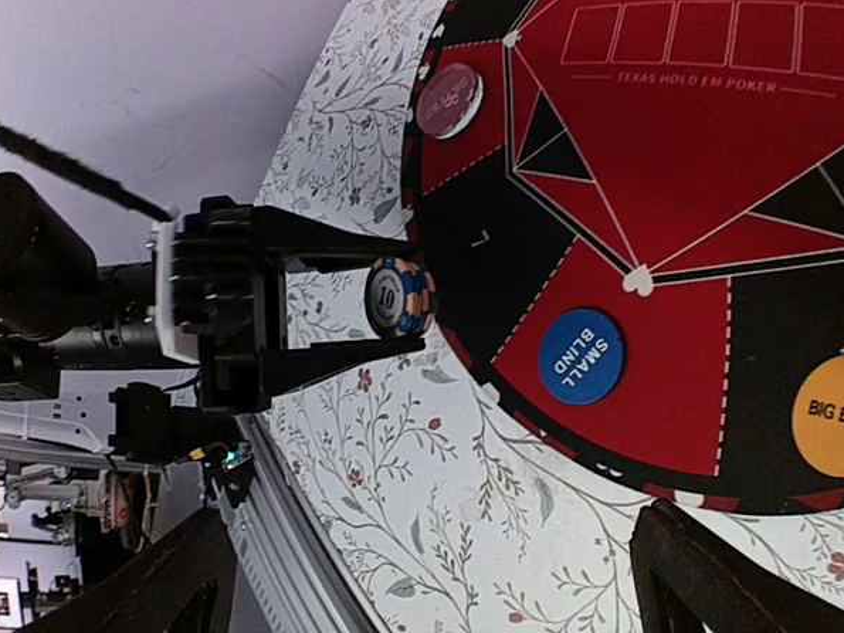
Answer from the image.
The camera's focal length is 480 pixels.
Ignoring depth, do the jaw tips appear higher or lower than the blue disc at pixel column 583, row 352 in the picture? Lower
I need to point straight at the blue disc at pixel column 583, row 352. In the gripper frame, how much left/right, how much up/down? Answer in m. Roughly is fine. Right by 0.08 m and down by 0.04 m
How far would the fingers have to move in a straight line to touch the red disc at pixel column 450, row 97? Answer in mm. ~313 mm
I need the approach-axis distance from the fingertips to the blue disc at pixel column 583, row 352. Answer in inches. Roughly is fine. ~5 in
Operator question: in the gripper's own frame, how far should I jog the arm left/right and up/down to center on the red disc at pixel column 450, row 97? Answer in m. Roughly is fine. Right by 0.02 m and up by 0.07 m
